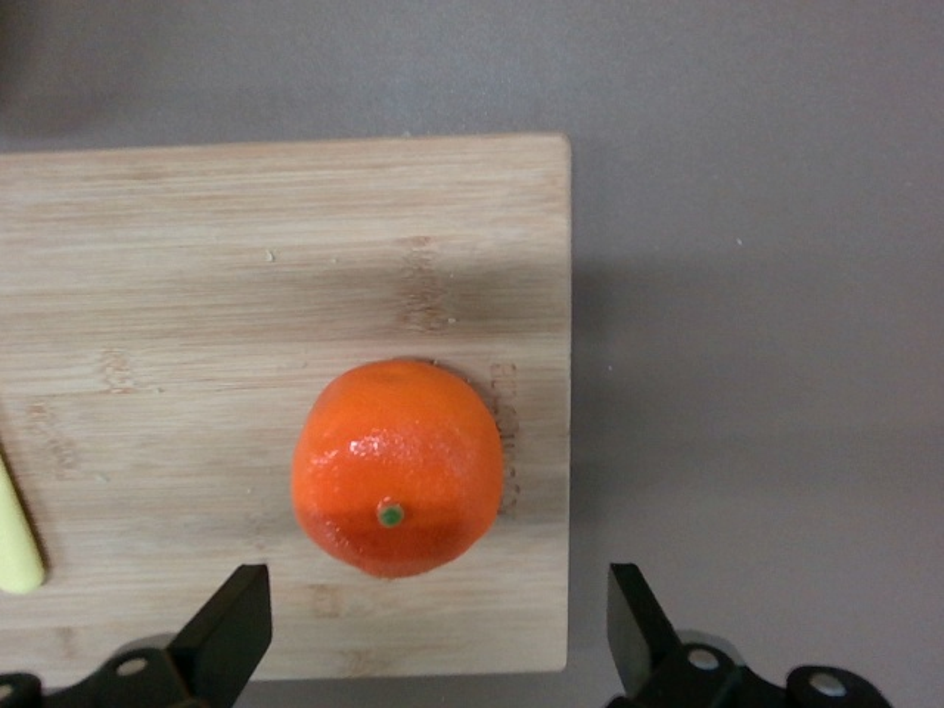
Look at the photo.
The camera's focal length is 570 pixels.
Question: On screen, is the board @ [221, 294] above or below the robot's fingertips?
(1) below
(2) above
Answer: 2

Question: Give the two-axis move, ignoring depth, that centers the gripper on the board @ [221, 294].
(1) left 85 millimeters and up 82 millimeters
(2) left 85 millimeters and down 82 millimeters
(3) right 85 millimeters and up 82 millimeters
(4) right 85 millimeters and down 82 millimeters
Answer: 1

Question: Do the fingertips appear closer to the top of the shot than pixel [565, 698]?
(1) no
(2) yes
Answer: 2

